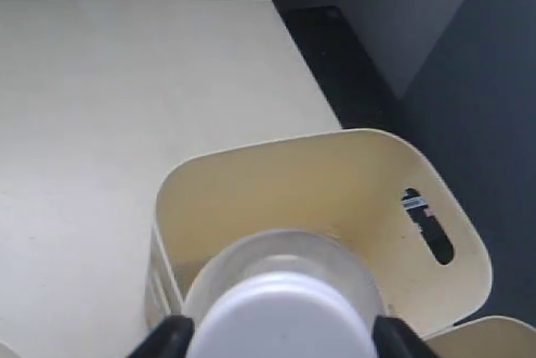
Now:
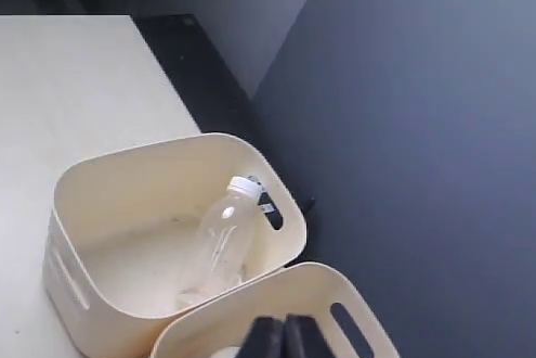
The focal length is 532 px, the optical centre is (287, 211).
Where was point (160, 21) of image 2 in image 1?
[303, 14]
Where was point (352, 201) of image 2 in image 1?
[526, 227]
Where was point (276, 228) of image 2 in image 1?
[443, 261]
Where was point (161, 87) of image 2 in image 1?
[301, 78]
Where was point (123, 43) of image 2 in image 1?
[261, 29]
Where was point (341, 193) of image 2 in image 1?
[511, 216]
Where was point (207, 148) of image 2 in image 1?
[355, 148]
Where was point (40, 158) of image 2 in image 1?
[158, 156]
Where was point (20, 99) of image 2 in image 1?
[142, 87]
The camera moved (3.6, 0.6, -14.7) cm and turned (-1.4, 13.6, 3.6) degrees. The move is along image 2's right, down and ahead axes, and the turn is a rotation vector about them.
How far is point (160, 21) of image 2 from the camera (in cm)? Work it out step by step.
Same point in image 1: (303, 14)
Lens distortion: small
Corrected for the turn = (303, 14) rotated by (1.4, -13.6, -3.6) degrees = (161, -3)
Disparity in y = -3 - 21 = -24 px
Pixels from centre = -3 - 211 = -214 px
Depth = (focal length × move down - pixels from centre × move ahead) / disparity = (532 × 0.6 - (-214) × (-14.7)) / (-24) = (319.2 - 3145.8) / (-24) = -2826.6 / (-24) = 117.8 cm
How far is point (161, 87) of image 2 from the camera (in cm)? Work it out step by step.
Same point in image 1: (301, 78)
Lens distortion: small
Corrected for the turn = (301, 78) rotated by (1.4, -13.6, -3.6) degrees = (164, 64)
Disparity in y = 64 - 87 = -23 px
Pixels from centre = 64 - 211 = -147 px
Depth = (focal length × move down - pixels from centre × move ahead) / disparity = (532 × 0.6 - (-147) × (-14.7)) / (-23) = (319.2 - 2160.9) / (-23) = -1841.7 / (-23) = 80.1 cm
